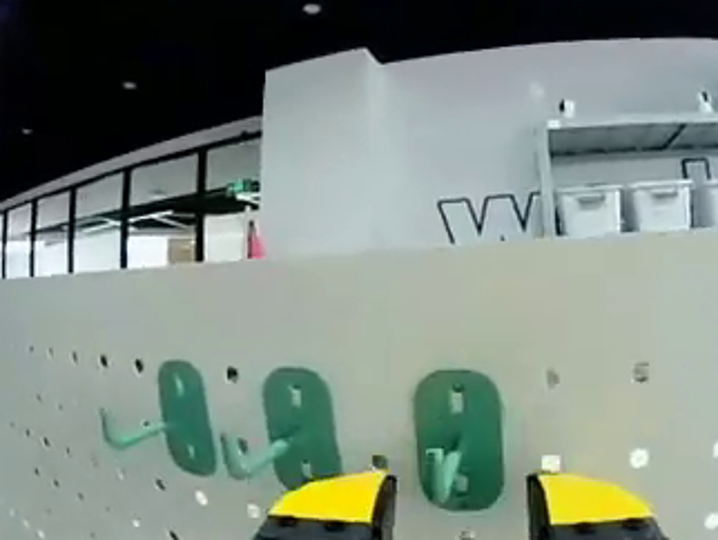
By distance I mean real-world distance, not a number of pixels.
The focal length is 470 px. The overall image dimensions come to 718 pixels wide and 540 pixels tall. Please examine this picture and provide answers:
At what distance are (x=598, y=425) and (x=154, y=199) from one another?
4526 millimetres

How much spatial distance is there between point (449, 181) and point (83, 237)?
4.008 metres

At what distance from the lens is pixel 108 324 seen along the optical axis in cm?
18.3

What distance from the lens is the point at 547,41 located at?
8.180ft

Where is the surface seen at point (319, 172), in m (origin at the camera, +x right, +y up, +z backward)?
(-0.239, 0.567, -2.752)

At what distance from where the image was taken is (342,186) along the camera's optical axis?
2.693 metres

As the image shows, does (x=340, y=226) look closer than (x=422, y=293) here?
No

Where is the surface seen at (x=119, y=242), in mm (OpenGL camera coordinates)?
(-2394, 247, -4246)

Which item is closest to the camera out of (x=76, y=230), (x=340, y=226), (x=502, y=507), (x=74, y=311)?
(x=502, y=507)

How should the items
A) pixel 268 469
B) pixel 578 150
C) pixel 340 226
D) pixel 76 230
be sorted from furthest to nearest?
pixel 76 230 → pixel 340 226 → pixel 578 150 → pixel 268 469

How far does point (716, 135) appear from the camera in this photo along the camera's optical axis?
181.2 cm

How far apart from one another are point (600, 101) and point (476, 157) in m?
0.798

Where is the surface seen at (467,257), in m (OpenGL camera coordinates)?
(0.030, 0.003, -0.128)

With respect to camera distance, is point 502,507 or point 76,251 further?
point 76,251

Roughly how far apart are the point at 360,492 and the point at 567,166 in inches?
99.82

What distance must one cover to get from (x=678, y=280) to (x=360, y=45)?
3015mm

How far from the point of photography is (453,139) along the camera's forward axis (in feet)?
8.557

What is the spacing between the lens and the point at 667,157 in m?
2.122

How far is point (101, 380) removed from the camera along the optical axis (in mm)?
186

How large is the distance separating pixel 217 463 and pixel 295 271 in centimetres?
8.0

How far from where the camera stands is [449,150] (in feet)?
8.584

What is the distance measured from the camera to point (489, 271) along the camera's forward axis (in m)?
0.125

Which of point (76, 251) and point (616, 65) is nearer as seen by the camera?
point (616, 65)
